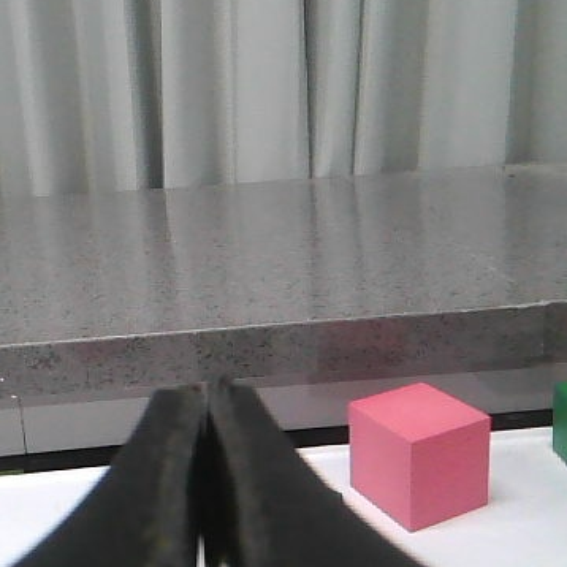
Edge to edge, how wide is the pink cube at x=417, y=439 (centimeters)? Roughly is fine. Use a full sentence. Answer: Width-wise, the pink cube at x=417, y=439 comes in at 8 centimeters.
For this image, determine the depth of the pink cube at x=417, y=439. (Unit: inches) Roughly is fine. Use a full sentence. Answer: From where the picture was taken, the pink cube at x=417, y=439 is about 18 inches away.
